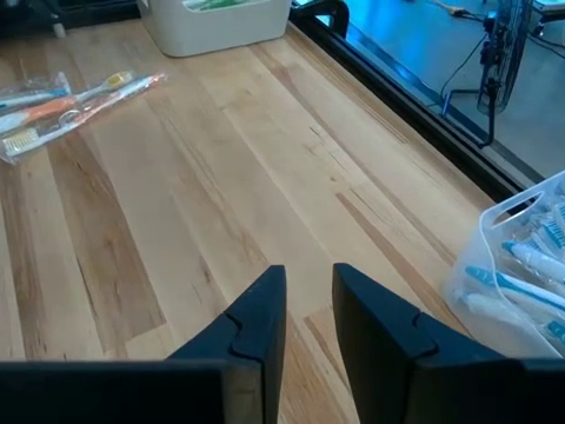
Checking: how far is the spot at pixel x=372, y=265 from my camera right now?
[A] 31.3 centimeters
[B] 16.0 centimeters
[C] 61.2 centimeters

A

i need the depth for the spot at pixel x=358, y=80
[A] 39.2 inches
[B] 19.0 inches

B

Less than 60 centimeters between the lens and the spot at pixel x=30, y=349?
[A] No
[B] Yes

B

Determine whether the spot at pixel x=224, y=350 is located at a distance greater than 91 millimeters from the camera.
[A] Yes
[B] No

B

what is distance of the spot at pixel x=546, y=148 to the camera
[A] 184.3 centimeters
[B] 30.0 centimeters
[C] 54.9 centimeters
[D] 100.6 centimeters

A

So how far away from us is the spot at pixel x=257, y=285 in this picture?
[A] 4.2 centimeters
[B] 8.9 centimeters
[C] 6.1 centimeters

B

